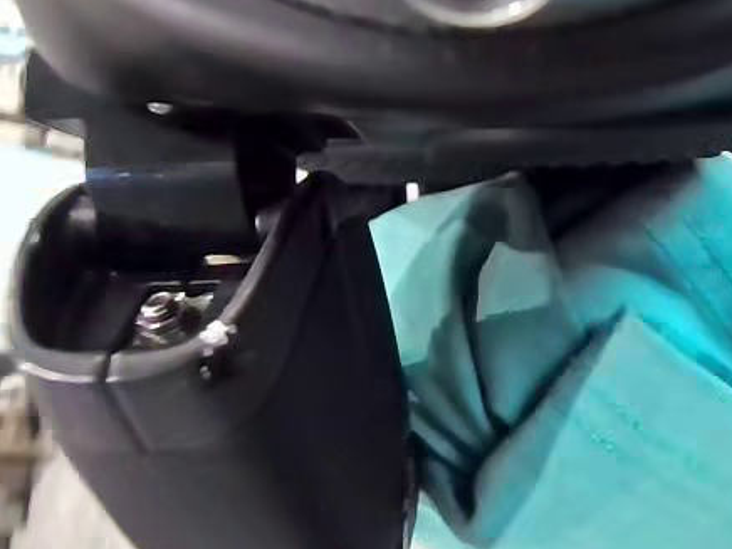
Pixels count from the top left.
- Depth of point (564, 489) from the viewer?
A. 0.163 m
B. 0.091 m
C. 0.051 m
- B. 0.091 m
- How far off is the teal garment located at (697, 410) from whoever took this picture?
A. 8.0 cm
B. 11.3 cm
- A. 8.0 cm
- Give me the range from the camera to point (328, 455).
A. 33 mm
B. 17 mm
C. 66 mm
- C. 66 mm
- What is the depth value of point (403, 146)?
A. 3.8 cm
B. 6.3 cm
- B. 6.3 cm
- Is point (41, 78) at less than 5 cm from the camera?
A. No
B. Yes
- A. No
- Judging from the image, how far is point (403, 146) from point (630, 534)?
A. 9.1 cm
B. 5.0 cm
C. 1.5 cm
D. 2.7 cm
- A. 9.1 cm
